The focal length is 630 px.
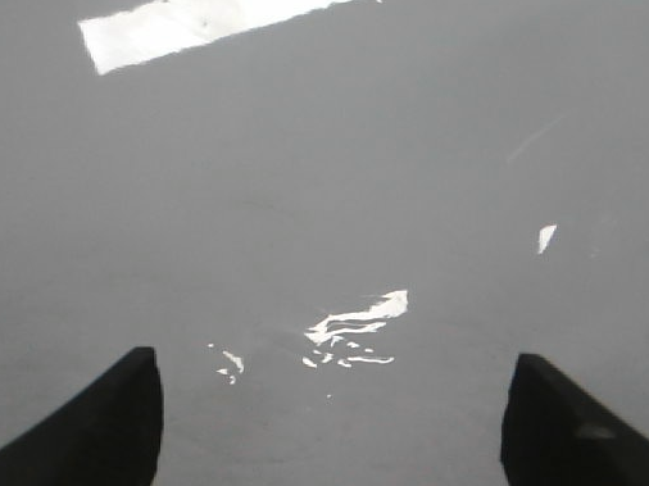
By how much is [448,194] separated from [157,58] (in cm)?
12.2

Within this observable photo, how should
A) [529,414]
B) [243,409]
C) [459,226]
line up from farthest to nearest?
[459,226]
[243,409]
[529,414]

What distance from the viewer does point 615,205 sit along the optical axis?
0.265 metres

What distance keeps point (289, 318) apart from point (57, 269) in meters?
0.080

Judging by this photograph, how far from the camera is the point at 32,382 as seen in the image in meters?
0.210

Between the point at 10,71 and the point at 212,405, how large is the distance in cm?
13.4

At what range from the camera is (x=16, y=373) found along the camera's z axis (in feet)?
0.687

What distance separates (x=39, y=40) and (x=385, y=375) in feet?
0.561

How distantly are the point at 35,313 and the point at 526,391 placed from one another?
0.167 m

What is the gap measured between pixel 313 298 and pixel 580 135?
5.28 inches

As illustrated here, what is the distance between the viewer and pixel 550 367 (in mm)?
108

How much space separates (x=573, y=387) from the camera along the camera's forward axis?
10.3cm

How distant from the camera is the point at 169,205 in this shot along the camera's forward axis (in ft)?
0.741

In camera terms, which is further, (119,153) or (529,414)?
(119,153)

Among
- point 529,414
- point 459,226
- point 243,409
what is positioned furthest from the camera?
point 459,226

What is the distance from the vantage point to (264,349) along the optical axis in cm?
22.7

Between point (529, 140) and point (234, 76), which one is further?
point (529, 140)

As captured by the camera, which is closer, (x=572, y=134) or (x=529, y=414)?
(x=529, y=414)

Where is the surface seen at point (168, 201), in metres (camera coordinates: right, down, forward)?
(-0.055, -0.015, 0.226)

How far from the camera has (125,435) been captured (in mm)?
97

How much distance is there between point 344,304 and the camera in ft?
0.773

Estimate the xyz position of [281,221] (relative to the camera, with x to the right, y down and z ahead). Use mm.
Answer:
(-16, -8, 234)

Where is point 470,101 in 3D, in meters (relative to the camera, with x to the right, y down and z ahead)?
(0.060, -0.058, 0.256)
